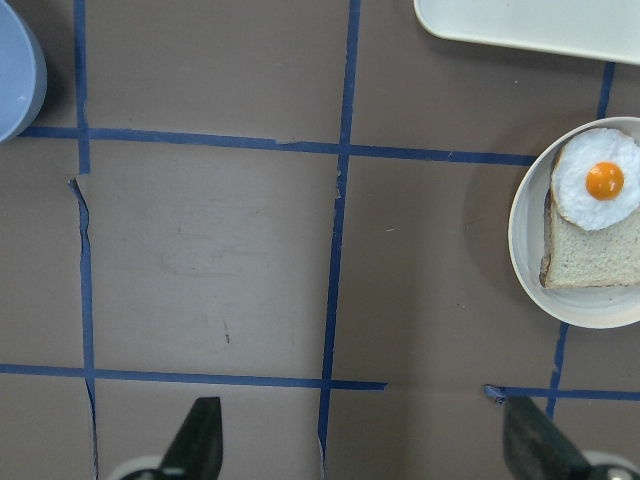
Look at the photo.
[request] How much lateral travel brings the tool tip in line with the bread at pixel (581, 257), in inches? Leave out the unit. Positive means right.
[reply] 9.1
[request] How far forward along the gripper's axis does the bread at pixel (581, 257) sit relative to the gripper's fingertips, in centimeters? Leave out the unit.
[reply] 28.6
